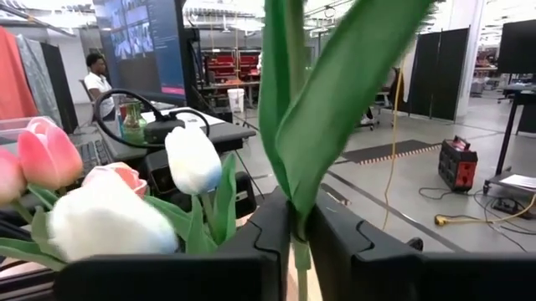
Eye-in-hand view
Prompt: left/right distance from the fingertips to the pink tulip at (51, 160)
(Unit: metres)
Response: left: 0.156 m

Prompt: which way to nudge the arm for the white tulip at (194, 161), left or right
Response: left

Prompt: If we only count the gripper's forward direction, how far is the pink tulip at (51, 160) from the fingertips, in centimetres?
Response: about 6.8 cm

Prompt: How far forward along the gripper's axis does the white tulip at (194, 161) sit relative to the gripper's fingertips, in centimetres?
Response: about 6.7 cm

